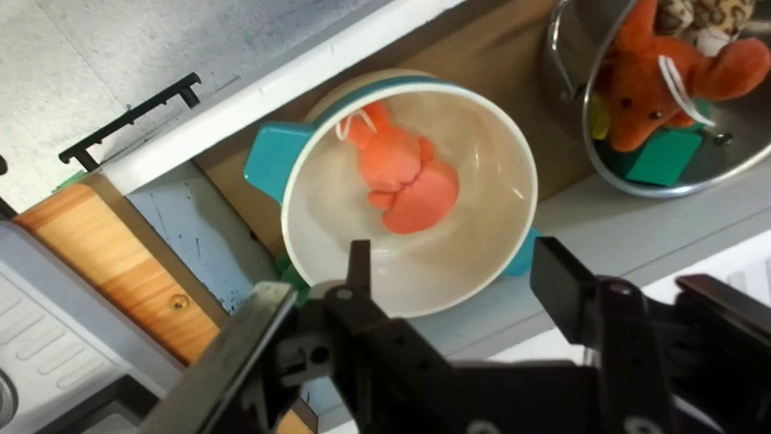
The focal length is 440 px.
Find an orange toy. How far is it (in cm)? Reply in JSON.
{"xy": [413, 184], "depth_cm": 22.1}
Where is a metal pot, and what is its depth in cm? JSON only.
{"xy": [587, 20], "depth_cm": 19.9}
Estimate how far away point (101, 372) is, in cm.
17.6
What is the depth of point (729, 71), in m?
0.169
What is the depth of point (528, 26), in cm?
23.8
